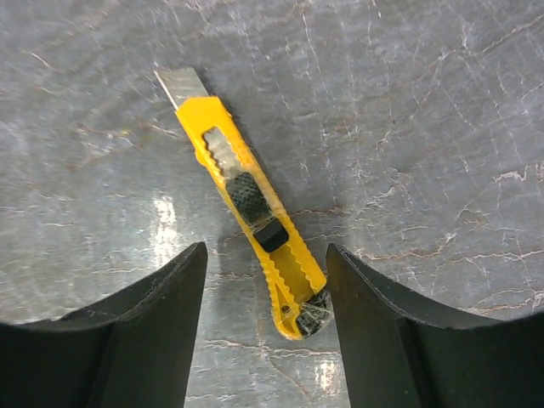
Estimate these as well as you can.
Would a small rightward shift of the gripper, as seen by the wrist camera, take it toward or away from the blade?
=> away from
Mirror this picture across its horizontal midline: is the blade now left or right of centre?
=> left
